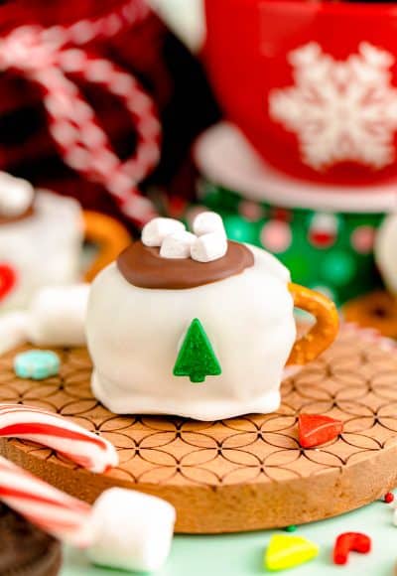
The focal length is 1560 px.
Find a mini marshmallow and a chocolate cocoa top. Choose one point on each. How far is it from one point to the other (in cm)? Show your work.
Mini marshmallow: at (130, 530), depth ≈ 26.0 cm
Chocolate cocoa top: at (180, 269), depth ≈ 28.3 cm
Gap in the image plane ≈ 4.5 cm
Depth gap = 28.3 - 26.0 = 2.3 cm
Distance = √(gap in the image plane² + depth gap²) = √(4.5² + 2.3²) = 5.1 cm
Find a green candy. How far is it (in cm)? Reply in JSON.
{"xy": [197, 356], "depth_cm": 27.6}
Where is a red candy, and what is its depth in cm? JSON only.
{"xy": [318, 429], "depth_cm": 28.2}
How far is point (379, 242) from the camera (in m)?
0.353
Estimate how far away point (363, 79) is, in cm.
34.5
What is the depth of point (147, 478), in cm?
27.1
